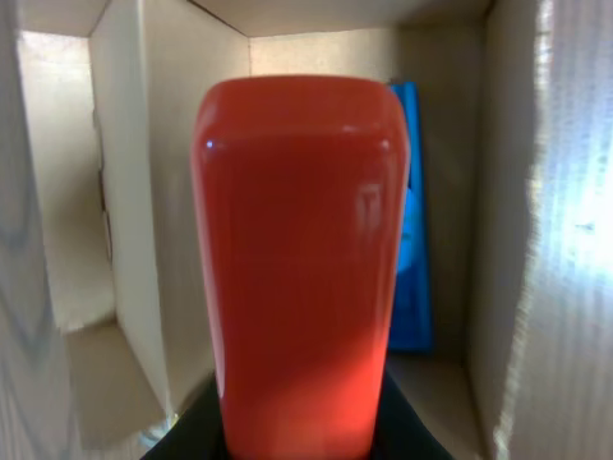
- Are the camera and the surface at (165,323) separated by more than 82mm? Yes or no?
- yes
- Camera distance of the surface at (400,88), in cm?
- 21.9cm
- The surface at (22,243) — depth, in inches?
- 12.6in
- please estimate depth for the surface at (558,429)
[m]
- 0.238m
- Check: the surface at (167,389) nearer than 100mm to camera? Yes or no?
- no
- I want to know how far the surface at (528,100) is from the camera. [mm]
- 138mm
